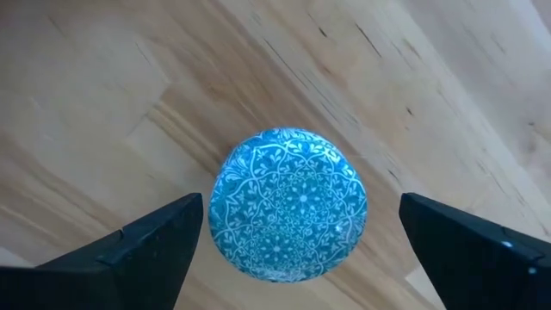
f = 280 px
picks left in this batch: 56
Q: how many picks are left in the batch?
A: 56 picks
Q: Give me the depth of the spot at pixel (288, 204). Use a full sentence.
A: The distance between the camera and the spot at pixel (288, 204) comes out to 0.104 m.
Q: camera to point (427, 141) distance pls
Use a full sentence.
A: From the viewpoint of this photo, point (427, 141) is 0.143 m away.
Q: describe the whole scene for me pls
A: Two dark gripper fingers reach in from the lower left and lower right, open on either side of a round blue item with a white floral pattern. It sits on a light wood surface with visible grain and plank seams. Nothing else is clearly on the surface.
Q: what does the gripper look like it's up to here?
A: It looks lined up over a round patterned item, probably to pick it up.
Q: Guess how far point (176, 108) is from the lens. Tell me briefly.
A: The z-distance from the camera to point (176, 108) is 0.129 m.
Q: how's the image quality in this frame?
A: It's a bit soft and low-res, but evenly lit enough to make out the main details.
